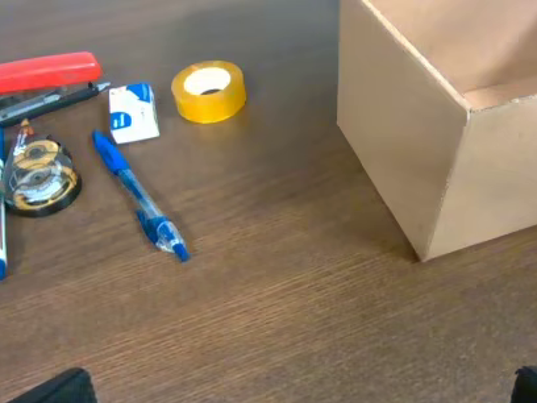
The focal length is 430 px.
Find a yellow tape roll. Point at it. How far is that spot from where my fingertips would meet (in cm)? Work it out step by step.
Where the fingertips would meet: pixel (304, 389), depth ≈ 9.5 cm
Yellow tape roll: pixel (209, 91), depth ≈ 31.9 cm
Ahead = object depth - fingertip depth = 31.9 - 9.5 = 22.4 cm
Right of the fingertips ≈ -7.3 cm
Down from the fingertips ≈ -14.3 cm
Straight-line distance = √(ahead² + right² + down²) = √(22.4² + (-7.3)² + (-14.3)²) = 27.6 cm
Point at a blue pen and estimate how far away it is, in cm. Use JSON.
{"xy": [159, 229], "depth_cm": 25.4}
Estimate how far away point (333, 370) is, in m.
0.21
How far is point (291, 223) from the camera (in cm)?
26.4
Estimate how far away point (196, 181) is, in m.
0.29
